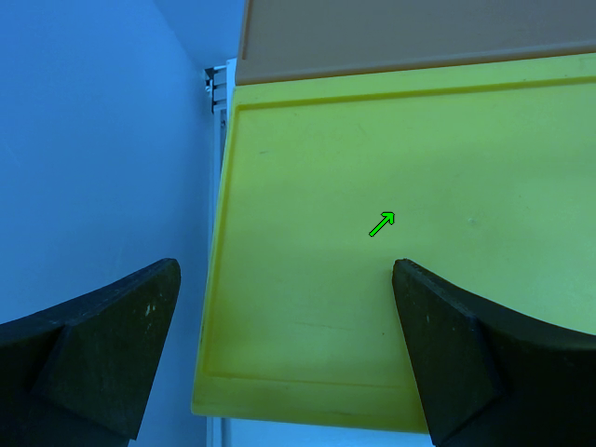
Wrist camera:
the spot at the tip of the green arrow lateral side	right
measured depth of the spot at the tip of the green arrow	162 mm
